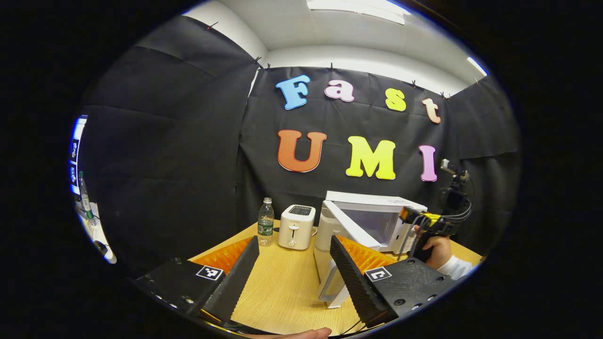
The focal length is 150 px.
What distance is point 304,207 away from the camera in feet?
2.092

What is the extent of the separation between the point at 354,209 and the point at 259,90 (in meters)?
1.078

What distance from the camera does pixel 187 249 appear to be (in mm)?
556

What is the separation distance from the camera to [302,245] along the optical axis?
0.489 metres

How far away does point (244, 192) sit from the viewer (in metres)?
0.927

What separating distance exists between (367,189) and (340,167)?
0.755ft

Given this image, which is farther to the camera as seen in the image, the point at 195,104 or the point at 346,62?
the point at 346,62

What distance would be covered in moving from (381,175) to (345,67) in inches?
40.87

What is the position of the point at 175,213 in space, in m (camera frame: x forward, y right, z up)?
(0.528, -0.611, -0.231)

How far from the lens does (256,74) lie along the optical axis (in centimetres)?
94.4

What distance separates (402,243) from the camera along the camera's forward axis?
41.1 cm

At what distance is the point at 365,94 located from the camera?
88.9 centimetres

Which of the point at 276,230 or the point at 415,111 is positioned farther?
the point at 415,111

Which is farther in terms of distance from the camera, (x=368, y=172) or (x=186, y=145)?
(x=368, y=172)

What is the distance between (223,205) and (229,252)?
832mm

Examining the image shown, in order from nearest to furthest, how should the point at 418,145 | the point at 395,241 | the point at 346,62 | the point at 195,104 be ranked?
the point at 395,241 → the point at 195,104 → the point at 418,145 → the point at 346,62

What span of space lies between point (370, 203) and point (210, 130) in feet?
2.789

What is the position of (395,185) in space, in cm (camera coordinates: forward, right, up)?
(82.2, 62.7, -9.1)

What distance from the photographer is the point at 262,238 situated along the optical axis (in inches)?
19.48

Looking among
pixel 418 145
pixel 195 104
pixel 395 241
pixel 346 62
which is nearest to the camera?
pixel 395 241

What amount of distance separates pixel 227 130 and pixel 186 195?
48.1 cm

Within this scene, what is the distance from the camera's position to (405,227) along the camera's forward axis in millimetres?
414

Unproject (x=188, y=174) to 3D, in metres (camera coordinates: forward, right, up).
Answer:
(0.604, -0.548, -0.012)
